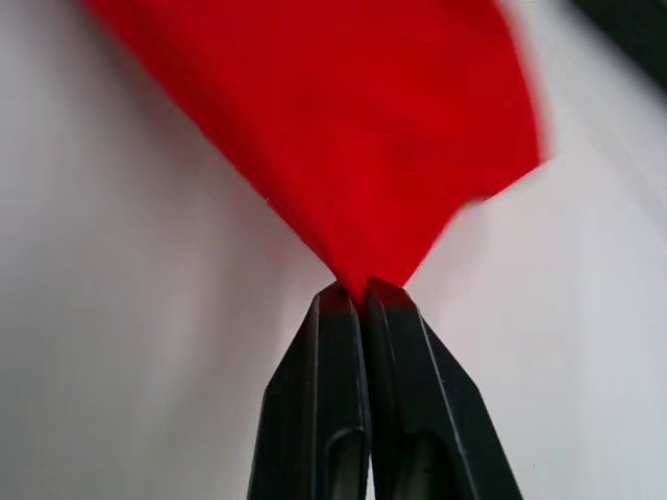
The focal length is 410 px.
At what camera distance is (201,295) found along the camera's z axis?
0.415ft

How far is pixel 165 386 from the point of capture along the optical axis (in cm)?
11.0

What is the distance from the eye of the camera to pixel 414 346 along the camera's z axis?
0.067 metres

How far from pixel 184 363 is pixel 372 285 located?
0.065 meters

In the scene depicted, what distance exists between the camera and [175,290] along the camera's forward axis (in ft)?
0.411

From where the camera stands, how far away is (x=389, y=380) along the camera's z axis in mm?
62

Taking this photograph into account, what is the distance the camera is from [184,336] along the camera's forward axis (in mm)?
120

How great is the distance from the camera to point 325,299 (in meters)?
0.079

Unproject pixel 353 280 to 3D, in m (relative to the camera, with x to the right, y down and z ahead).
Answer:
(0.004, 0.007, 0.086)

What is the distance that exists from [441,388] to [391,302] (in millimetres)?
19

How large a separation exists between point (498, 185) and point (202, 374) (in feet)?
0.510

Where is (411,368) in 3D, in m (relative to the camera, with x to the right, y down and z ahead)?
(0.012, 0.019, 0.063)

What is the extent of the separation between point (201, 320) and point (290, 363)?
6.4 cm

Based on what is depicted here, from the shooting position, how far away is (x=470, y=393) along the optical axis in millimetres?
63

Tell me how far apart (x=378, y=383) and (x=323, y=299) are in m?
0.021

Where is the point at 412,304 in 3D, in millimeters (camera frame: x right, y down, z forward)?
(16, 12, 82)

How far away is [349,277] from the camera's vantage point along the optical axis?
8.7cm
